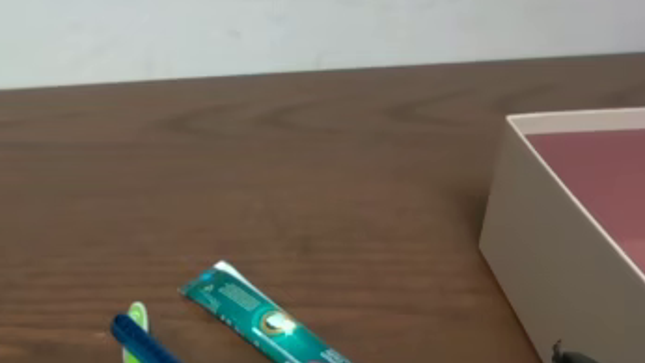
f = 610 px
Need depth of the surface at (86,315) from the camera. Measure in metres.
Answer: about 0.326 m
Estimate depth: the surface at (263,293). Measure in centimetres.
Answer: about 35.0 cm
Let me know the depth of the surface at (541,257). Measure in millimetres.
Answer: about 307 mm
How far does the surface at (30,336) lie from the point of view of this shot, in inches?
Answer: about 12.2 in
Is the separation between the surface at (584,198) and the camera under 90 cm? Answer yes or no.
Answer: yes
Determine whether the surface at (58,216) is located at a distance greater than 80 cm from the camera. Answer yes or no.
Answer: no
